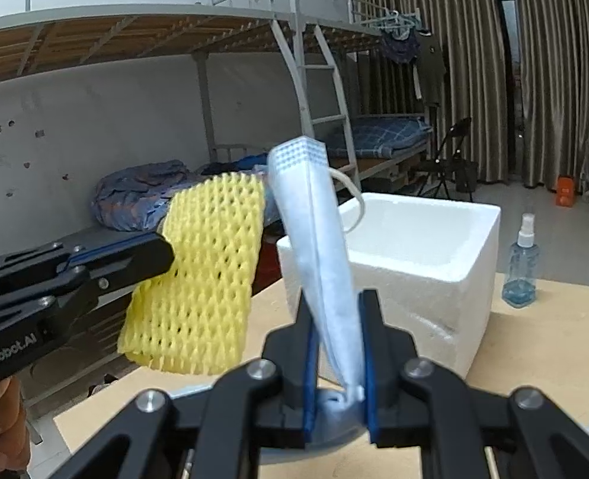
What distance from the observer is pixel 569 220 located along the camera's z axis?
85.89 inches

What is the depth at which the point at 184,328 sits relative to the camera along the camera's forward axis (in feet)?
0.497

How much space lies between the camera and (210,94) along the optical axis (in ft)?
8.286

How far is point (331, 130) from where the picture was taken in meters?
3.400

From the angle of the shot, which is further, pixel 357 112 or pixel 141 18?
pixel 357 112

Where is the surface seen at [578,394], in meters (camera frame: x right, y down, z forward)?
(0.280, 0.170, 0.262)

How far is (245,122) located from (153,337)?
286.3 cm

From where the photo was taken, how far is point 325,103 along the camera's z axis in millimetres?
3461

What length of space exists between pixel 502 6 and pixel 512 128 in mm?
1284

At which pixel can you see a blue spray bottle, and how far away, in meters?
(521,264), 0.410 meters

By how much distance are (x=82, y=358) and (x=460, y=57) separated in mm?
3832

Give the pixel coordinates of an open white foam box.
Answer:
(415, 258)

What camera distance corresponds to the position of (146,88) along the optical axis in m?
2.143

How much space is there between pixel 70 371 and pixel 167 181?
118.0cm

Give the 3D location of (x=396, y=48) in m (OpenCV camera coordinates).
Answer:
(0.773, -1.480, 2.477)

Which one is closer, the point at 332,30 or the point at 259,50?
the point at 332,30

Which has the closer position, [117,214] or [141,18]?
[141,18]

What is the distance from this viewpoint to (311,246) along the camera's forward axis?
103 millimetres

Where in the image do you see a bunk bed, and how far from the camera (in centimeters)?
[130, 39], 155.8 centimeters

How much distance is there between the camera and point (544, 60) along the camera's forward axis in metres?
2.423
